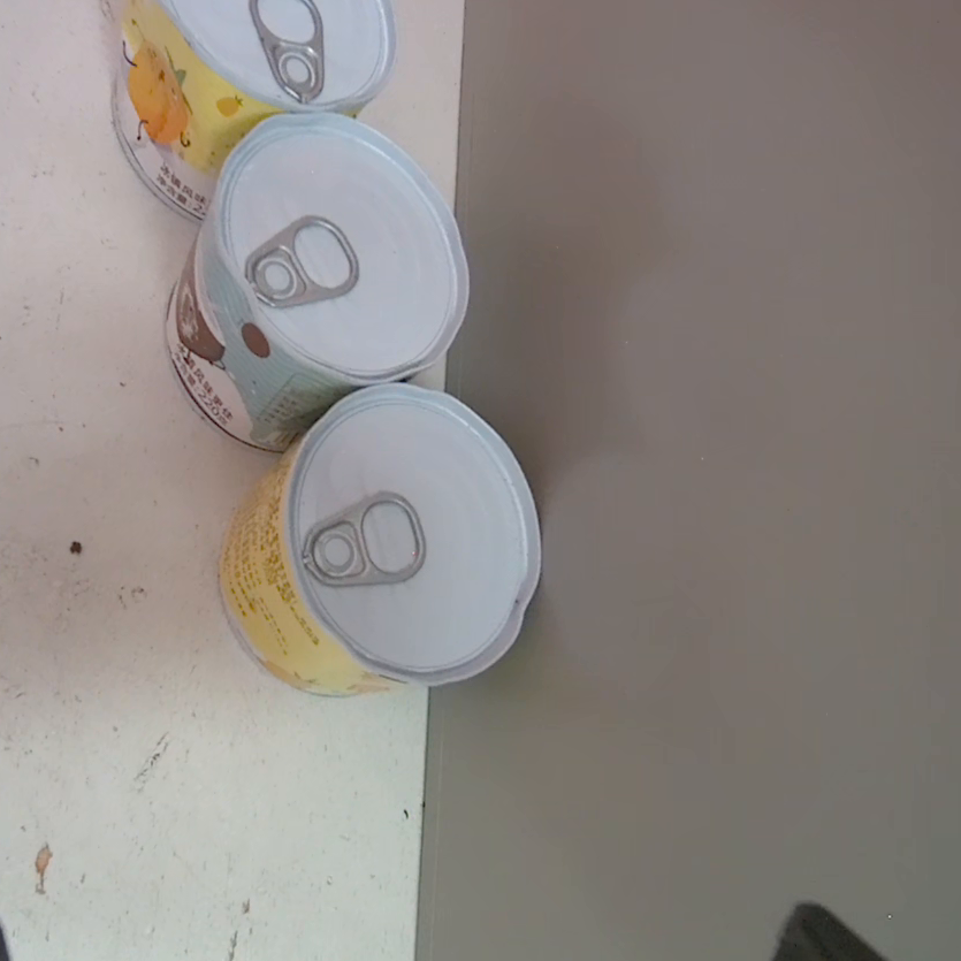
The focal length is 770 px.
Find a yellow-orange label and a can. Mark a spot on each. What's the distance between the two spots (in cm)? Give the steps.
Yellow-orange label: pixel (267, 608), depth ≈ 20.8 cm
Can: pixel (259, 8), depth ≈ 21.6 cm
Difference in the image plane ≈ 15.6 cm
Depth difference = 21.6 - 20.8 = 0.8 cm
Distance = √(difference in the image plane² + depth difference²) = √(15.6² + 0.8²) = 15.6 cm
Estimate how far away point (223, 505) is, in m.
0.242
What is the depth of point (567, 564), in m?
0.207
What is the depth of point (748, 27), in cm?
18.4
